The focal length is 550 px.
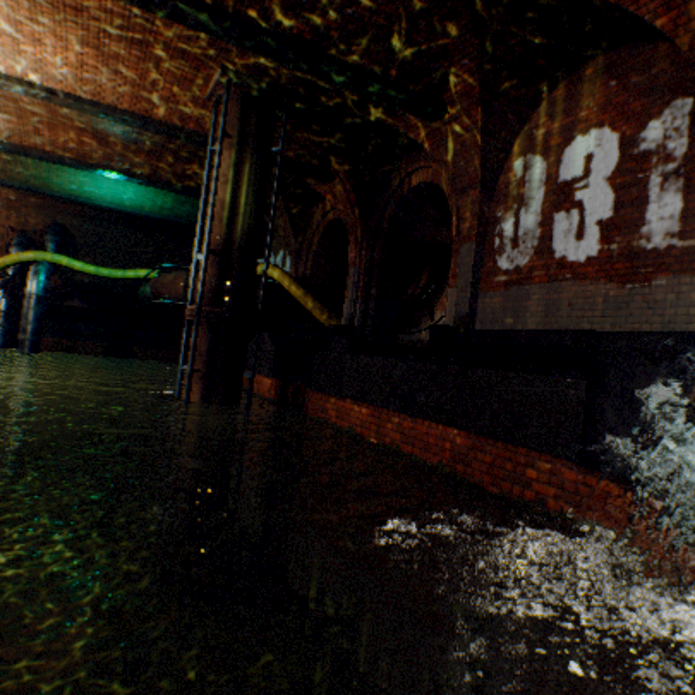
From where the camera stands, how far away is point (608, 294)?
6.99 meters

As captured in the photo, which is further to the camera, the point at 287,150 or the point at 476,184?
the point at 287,150

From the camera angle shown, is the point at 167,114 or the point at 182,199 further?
the point at 182,199

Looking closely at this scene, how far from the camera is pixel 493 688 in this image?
5095 millimetres

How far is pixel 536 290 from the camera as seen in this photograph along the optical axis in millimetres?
8292

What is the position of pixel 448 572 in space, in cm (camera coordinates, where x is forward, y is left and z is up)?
(594, -115, -246)

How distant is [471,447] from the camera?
5.82 meters

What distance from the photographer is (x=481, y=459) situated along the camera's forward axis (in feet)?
18.5

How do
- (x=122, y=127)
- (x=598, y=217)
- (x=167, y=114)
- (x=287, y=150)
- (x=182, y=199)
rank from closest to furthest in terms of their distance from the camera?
(x=598, y=217) < (x=167, y=114) < (x=287, y=150) < (x=122, y=127) < (x=182, y=199)

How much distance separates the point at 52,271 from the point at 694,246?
2067 cm

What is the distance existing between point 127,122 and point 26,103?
297cm

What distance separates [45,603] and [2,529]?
15.9 ft

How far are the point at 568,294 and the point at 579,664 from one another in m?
4.98

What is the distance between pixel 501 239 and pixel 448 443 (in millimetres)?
4506

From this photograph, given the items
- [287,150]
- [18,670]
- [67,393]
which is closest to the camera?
[18,670]

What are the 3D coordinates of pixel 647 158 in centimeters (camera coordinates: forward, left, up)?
(663, -392, 246)

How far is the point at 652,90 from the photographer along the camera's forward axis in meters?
6.67

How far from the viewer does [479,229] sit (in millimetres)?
9584

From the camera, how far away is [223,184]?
10430 mm

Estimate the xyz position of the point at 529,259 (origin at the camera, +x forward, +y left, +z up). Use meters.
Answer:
(8.51, -2.97, 1.42)

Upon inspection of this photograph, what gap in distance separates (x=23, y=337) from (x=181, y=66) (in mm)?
13382

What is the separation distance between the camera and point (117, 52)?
10.2 m

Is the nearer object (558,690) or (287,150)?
(558,690)
